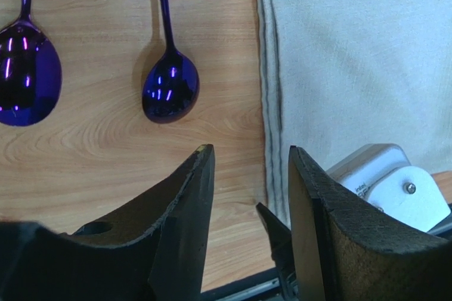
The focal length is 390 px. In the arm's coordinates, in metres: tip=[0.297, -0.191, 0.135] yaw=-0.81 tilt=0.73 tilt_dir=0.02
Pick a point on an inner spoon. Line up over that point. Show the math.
Inner spoon: pixel (169, 84)
Where the gripper would land: (160, 80)
Error right in the image ≈ 0.005 m
Error up in the image ≈ -0.003 m
Image right, in the arm's axes = (cos(yaw), sin(yaw)) = (cos(-0.81), sin(-0.81)) = (0.689, -0.724)
Image up, in the arm's axes = (-sin(yaw), cos(yaw)) = (0.724, 0.689)
Move = error right * image right + error up * image up = 0.005 * (0.689, -0.724) + (-0.003) * (0.724, 0.689) = (0.001, -0.006) m
New position = tip + move = (0.297, -0.191) + (0.001, -0.006) = (0.298, -0.197) m
Length of the move = sqrt(0.001^2 + (-0.006)^2) = 0.006 m
Lined up before the move (within 0.02 m)? 0.006 < 0.02, so yes
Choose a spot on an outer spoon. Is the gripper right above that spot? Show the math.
Outer spoon: pixel (20, 70)
Where the gripper would land: (160, 80)
Error right in the image ≈ -0.073 m
Error up in the image ≈ 0.018 m
Image right, in the arm's axes = (cos(yaw), sin(yaw)) = (cos(-0.81), sin(-0.81)) = (0.689, -0.724)
Image up, in the arm's axes = (-sin(yaw), cos(yaw)) = (0.724, 0.689)
Move = error right * image right + error up * image up = -0.073 * (0.689, -0.724) + 0.018 * (0.724, 0.689) = (-0.037, 0.065) m
New position = tip + move = (0.297, -0.191) + (-0.037, 0.065) = (0.260, -0.126) m
Length of the move = sqrt((-0.037)^2 + 0.065^2) = 0.075 m
Lined up (within 0.02 m)? 0.075 >= 0.02, so no
